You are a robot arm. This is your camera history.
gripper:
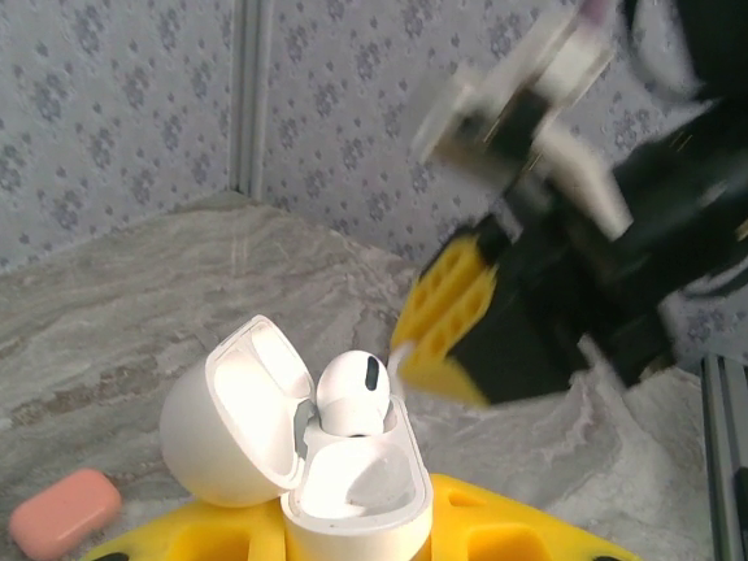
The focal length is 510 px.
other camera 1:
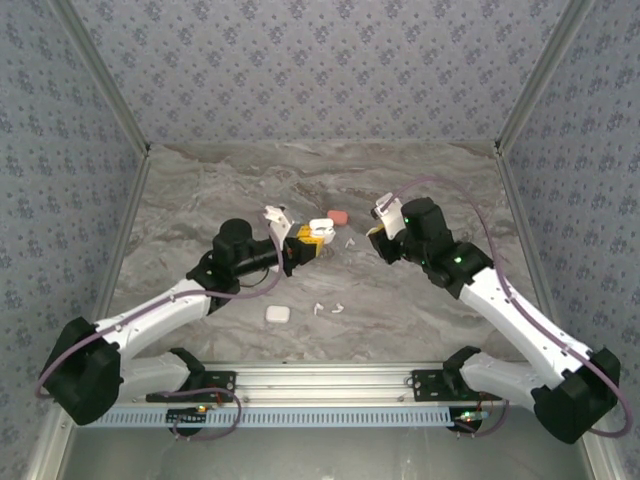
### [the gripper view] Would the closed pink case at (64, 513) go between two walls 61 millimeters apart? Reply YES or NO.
YES.

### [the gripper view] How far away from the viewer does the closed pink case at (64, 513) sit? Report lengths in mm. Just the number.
316

